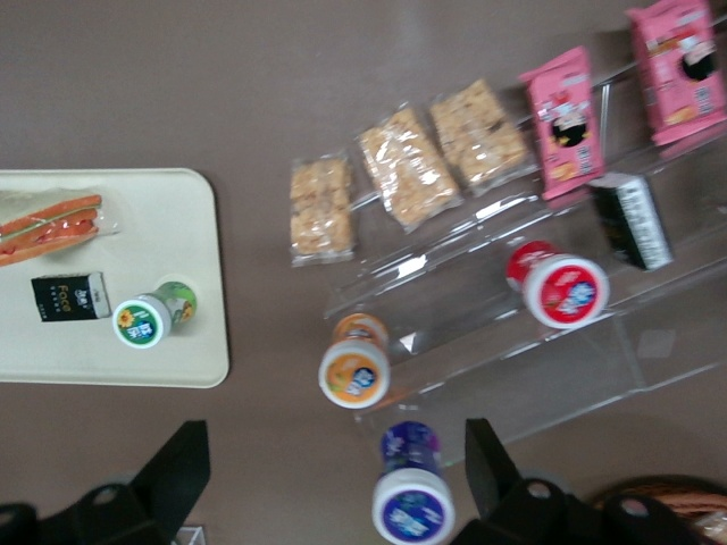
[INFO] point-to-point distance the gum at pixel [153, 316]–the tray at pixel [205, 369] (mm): 127
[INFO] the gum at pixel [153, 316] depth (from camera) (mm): 441
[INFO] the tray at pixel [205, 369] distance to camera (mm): 542
